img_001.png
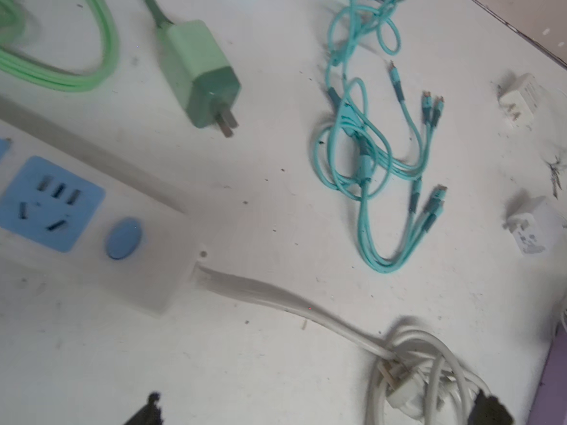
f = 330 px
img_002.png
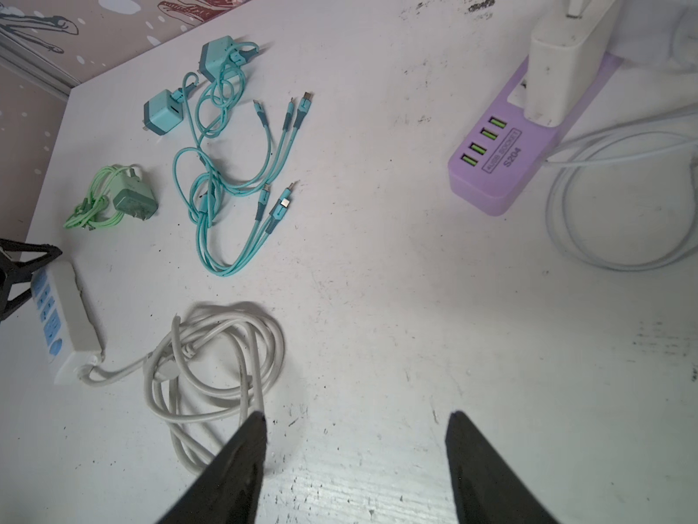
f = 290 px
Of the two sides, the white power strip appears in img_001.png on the left.
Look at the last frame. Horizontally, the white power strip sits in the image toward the left.
